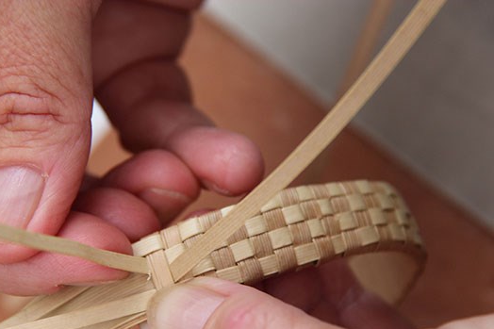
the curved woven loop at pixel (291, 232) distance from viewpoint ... 20 centimeters.
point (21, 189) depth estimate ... 18 centimeters.
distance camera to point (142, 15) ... 27 centimeters.
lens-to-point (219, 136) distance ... 23 centimeters.
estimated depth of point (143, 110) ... 26 centimeters.
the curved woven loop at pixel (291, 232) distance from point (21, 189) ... 6 centimeters.
